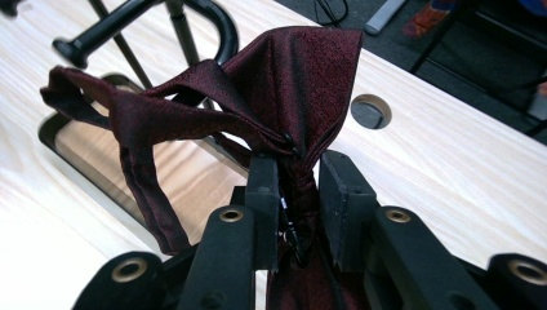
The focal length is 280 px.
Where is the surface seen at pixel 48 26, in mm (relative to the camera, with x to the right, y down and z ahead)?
(-286, -163, 355)

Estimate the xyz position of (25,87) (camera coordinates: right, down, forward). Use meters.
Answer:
(-0.281, -0.077, 0.316)

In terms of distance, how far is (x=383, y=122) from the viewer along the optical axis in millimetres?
329

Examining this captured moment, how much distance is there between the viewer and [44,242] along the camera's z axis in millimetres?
250

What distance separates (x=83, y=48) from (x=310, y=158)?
8.6cm

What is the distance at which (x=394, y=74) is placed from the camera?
1.167ft

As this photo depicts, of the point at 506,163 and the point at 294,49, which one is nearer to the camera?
the point at 294,49

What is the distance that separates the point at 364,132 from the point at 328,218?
0.248 m

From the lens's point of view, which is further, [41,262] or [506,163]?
[506,163]

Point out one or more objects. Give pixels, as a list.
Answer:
- dark red bow tie (284, 97)

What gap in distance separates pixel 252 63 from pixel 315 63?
24mm

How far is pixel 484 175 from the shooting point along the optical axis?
304 millimetres

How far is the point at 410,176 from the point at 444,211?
4.6cm

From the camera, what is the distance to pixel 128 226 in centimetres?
26.0

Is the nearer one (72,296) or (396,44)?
(72,296)

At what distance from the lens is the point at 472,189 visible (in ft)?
0.972

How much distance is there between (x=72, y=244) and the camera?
0.822 feet

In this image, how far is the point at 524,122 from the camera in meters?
1.180
